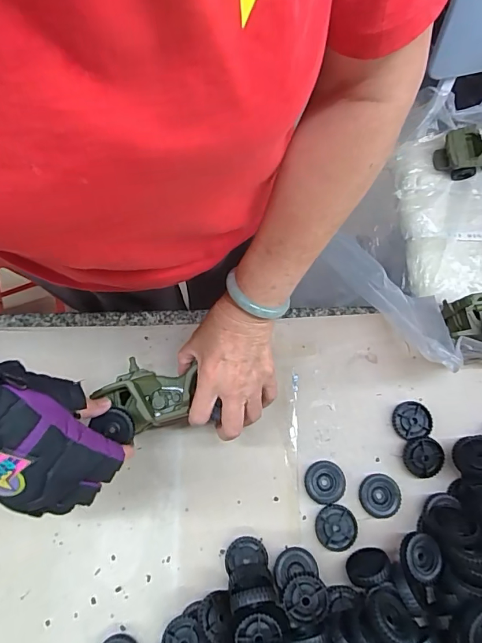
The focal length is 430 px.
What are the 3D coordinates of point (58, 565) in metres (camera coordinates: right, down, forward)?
(-0.193, 0.258, 0.468)

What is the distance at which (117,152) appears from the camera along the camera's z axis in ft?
0.620

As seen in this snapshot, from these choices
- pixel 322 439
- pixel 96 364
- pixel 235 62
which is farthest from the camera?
pixel 96 364

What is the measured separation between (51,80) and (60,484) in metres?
0.308

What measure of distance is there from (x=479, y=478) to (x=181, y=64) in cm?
46.7

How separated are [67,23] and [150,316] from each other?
415 mm

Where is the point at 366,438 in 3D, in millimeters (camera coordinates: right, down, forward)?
(146, 136, 497)

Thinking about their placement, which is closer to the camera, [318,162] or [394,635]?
[318,162]

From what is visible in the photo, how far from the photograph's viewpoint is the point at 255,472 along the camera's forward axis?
487mm

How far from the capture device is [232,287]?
1.324ft

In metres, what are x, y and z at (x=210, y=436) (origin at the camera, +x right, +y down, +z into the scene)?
(-0.035, 0.133, 0.501)

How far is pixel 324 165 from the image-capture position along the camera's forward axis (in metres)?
0.323

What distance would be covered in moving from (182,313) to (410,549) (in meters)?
0.359

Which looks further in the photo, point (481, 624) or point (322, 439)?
point (322, 439)

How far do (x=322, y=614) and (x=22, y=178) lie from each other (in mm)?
451

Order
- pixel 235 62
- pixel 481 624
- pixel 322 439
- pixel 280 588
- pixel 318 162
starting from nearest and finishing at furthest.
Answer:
pixel 235 62 < pixel 318 162 < pixel 481 624 < pixel 280 588 < pixel 322 439

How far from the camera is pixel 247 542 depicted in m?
0.466

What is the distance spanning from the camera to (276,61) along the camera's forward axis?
0.599 feet

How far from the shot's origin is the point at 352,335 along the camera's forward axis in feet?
1.757

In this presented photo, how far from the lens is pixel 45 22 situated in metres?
0.145

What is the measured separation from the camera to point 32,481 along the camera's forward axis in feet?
1.134

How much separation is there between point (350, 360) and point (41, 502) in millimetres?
357

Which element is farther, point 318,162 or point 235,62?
point 318,162
